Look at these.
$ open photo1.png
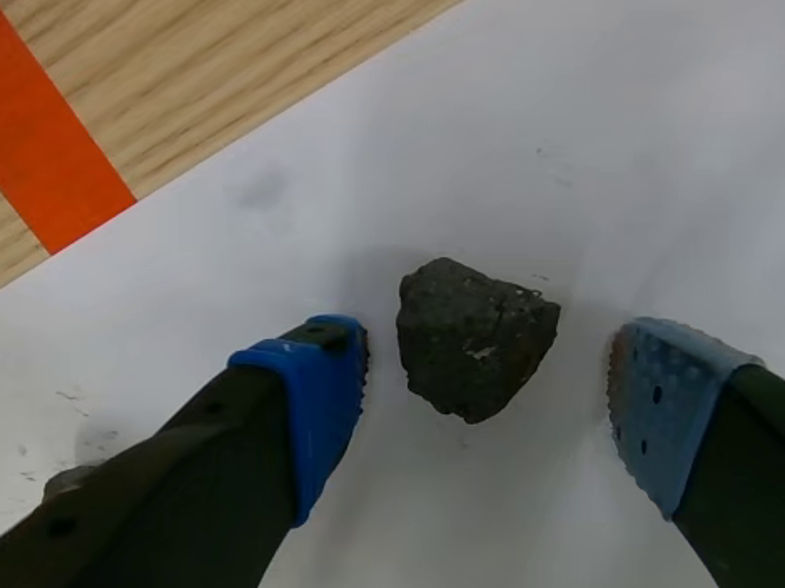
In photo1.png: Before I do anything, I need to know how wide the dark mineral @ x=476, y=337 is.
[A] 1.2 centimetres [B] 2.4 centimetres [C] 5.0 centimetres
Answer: B
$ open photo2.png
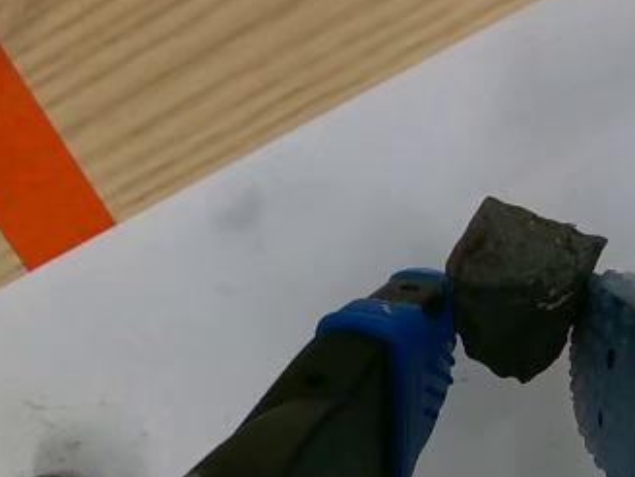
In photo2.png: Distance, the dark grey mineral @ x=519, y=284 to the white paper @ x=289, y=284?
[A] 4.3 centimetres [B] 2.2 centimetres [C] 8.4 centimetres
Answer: A
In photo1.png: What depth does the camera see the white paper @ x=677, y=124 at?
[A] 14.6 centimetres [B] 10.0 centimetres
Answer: B
